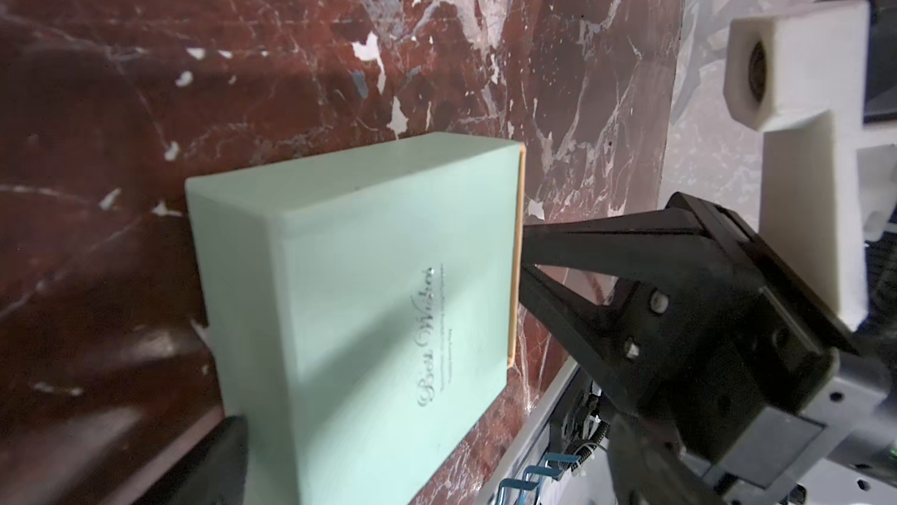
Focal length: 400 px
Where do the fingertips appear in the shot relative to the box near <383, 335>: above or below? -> below
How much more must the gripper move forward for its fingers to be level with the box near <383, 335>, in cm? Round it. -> ~1 cm
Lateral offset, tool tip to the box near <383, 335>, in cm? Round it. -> 1 cm to the left
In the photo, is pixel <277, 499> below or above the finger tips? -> below
